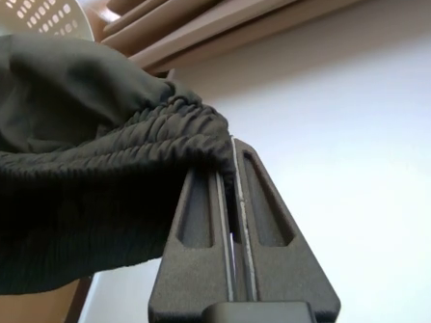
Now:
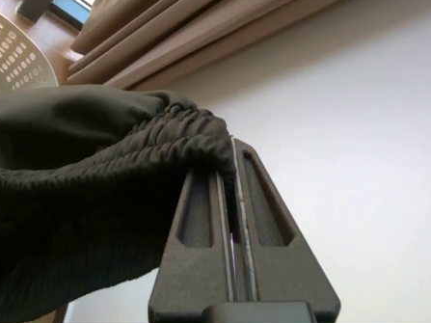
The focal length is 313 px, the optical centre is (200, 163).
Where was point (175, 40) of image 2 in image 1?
[219, 7]
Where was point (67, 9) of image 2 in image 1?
out of view
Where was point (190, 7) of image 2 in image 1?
out of view
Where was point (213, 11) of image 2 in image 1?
out of view
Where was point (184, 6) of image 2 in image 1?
out of view
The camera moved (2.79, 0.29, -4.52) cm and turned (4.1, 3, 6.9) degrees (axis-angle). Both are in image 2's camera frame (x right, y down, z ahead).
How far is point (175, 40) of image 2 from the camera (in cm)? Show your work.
Match in image 1: (219, 7)
Lens distortion: small
Corrected for the turn = (219, 7) rotated by (-4.1, -3, -6.9) degrees = (185, 34)
Parallax in x = 185 − 175 = 10 px
Pixels from centre = 185 − 200 = -15 px
Depth = (focal length × move right − pixels from centre × move ahead) ÷ parallax = (313 × 2.79 − (-15) × (-4.52)) ÷ 10 = (873.27 − 67.8) ÷ 10 = 805.47 ÷ 10 = 80.5 cm
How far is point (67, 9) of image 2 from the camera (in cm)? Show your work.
Match in image 1: out of view, so can't triangulate
Depth ≈ 114.7 cm
